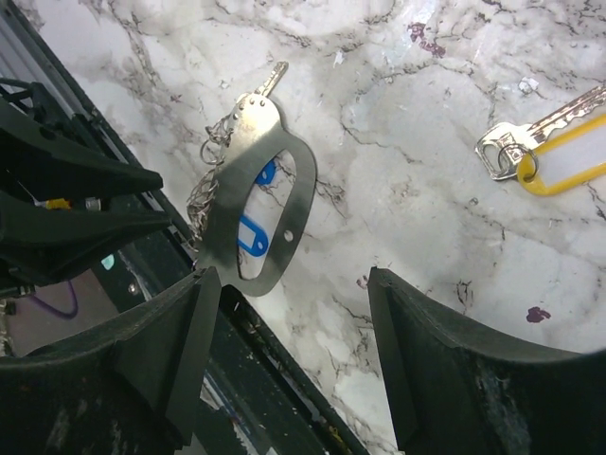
- What vertical direction in the picture is the yellow key at column 569, row 160 from the blue-tagged key at column 256, row 246, up or down?
- up
- So in this frame, is the blue-tagged key at column 256, row 246 off to the right or the left of the gripper?
- left
- Relative position in the image: is the yellow key at column 569, row 160 right or left of the blue-tagged key at column 256, row 246?
- right
- So to get the blue-tagged key at column 256, row 246 to the yellow key at column 569, row 160, are we moving it closer to the camera or farther from the camera?
- closer
